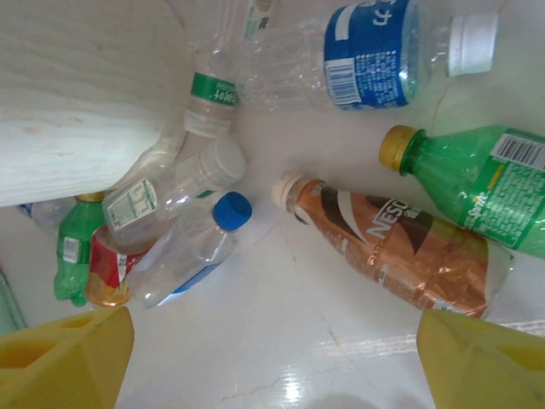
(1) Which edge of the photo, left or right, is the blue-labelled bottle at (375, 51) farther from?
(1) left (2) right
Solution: 1
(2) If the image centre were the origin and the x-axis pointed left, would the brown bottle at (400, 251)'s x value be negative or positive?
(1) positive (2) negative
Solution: 2
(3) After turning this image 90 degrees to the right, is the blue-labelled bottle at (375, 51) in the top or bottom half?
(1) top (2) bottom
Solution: 2
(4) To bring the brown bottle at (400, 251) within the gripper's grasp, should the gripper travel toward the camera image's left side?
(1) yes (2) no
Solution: 2
